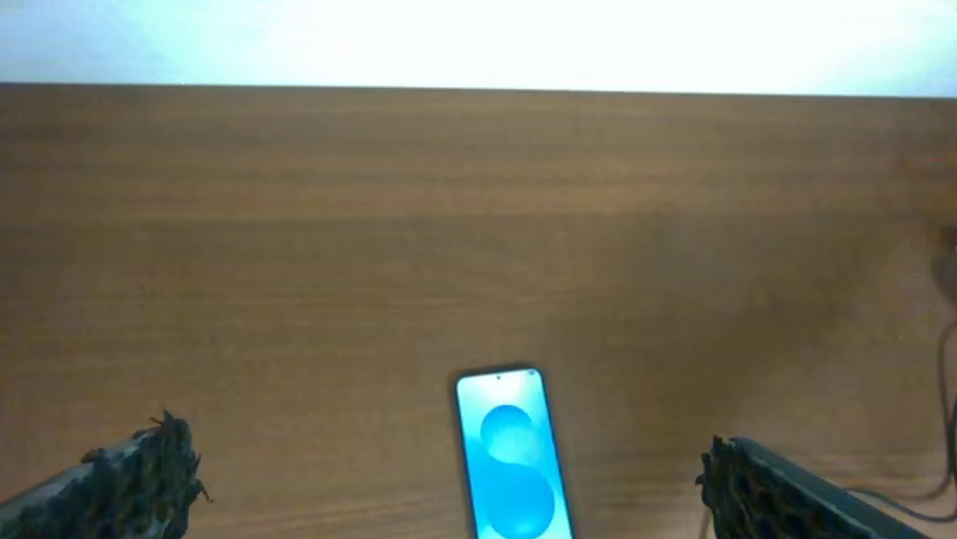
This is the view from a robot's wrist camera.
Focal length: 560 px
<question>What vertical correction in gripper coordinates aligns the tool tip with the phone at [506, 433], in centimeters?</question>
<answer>25 down</answer>
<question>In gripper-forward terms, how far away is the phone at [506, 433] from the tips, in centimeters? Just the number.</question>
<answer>28</answer>
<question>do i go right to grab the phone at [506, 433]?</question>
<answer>Yes.</answer>
